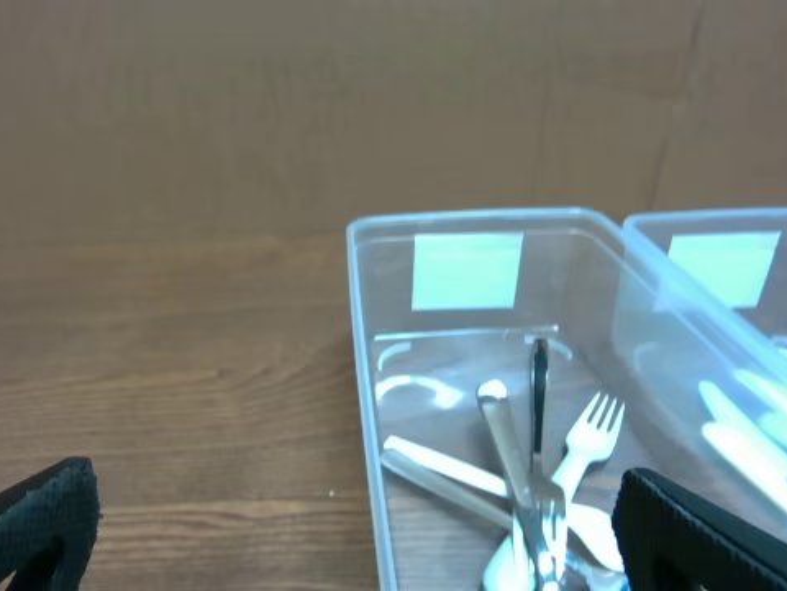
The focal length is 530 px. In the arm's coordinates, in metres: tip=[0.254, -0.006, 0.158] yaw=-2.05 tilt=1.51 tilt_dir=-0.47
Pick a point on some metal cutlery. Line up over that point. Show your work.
Metal cutlery: pixel (538, 491)
Going straight down, the gripper lands: below the image
Offset right in the image ≈ 0.092 m
Offset up in the image ≈ 0.129 m
Image right, in the arm's axes = (cos(yaw), sin(yaw)) = (cos(-2.05), sin(-2.05)) = (-0.461, -0.887)
Image up, in the arm's axes = (-sin(yaw), cos(yaw)) = (0.887, -0.461)
Move = offset right × image right + offset up × image up = 0.092 × (-0.461, -0.887) + 0.129 × (0.887, -0.461) = (0.072, -0.141) m
New position = tip + move = (0.254, -0.006) + (0.072, -0.141) = (0.326, -0.147) m
Length of the move = √(0.072² + (-0.141)²) = 0.158 m
Lined up already (within 0.02 m)? 0.158 ≥ 0.02, so no
